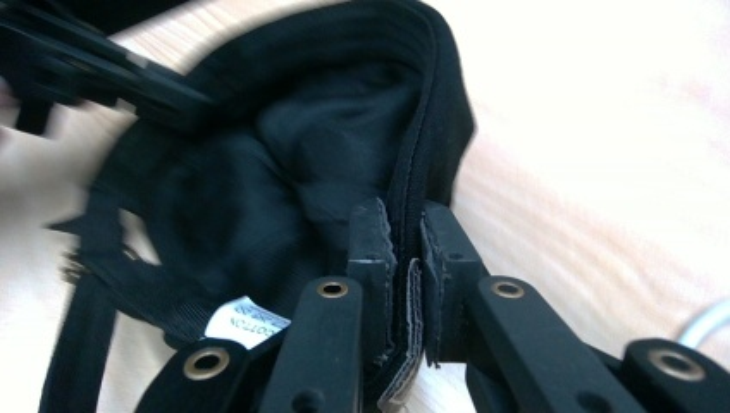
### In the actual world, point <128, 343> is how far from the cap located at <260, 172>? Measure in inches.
4.2 inches

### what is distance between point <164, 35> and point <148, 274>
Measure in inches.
10.7 inches

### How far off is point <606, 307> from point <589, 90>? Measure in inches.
6.4 inches

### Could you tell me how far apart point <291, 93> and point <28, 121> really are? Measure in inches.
5.0 inches

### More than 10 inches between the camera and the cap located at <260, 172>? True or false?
false

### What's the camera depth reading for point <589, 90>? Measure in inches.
10.1 inches

